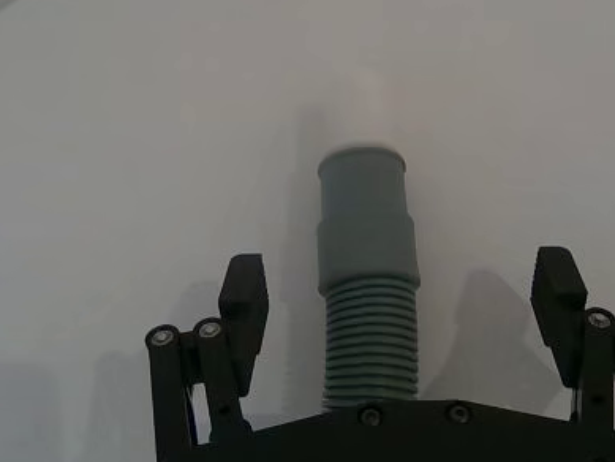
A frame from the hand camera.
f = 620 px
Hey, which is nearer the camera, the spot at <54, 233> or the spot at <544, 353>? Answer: spot at <544, 353>
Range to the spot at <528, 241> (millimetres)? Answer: 172
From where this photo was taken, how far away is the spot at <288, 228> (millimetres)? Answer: 192
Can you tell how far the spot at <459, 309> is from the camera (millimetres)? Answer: 169
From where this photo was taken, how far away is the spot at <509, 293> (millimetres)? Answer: 168
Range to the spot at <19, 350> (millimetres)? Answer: 185
